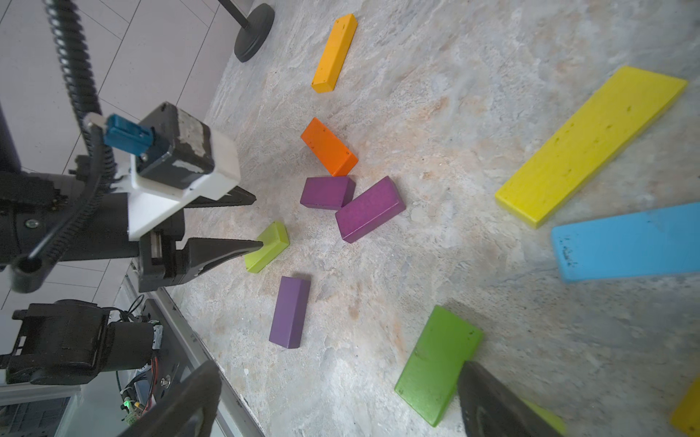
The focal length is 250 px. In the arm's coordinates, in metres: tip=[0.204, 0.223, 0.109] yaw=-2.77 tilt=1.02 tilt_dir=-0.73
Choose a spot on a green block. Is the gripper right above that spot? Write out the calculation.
Green block: at (435, 363)
Where the gripper would land: (419, 360)
Error right in the image ≈ 0.009 m
Error up in the image ≈ -0.001 m
Image right, in the arm's axes = (cos(yaw), sin(yaw)) = (cos(-2.77), sin(-2.77)) = (-0.932, -0.363)
Image up, in the arm's axes = (-sin(yaw), cos(yaw)) = (0.363, -0.932)
Move = error right · image right + error up · image up = 0.009 · (-0.932, -0.363) + (-0.001) · (0.363, -0.932) = (-0.009, -0.002) m
New position = tip + move = (0.204, 0.223) + (-0.009, -0.002) = (0.195, 0.221) m
Length of the move = √((-0.009)² + (-0.002)²) = 0.009 m
Lined up (within 0.02 m)? 0.009 < 0.02, so yes
